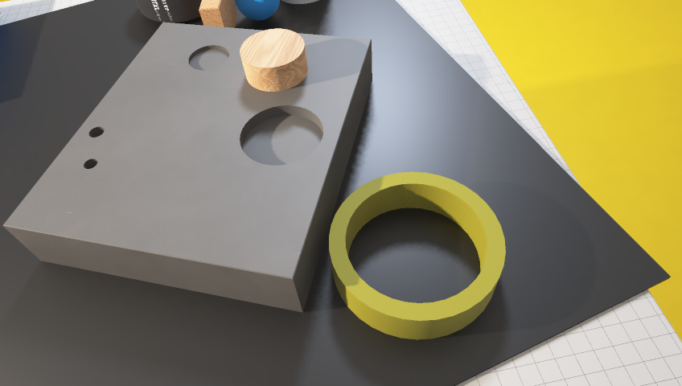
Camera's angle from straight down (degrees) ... 38 degrees
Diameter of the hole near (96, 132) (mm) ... 10mm
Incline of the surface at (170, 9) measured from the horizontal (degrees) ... 90 degrees
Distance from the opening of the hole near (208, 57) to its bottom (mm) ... 3mm
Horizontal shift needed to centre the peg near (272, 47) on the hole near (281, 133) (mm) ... 62mm
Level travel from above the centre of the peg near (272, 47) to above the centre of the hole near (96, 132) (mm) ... 124mm
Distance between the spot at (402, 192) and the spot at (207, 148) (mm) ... 121mm
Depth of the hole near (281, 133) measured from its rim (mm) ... 9mm
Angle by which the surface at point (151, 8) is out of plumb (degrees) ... 0 degrees
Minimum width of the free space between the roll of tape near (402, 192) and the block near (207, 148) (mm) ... 7mm
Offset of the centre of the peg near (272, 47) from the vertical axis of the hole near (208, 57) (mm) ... 55mm
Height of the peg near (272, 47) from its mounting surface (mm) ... 19mm
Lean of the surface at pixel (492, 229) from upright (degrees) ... 90 degrees
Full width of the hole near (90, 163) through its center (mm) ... 8mm
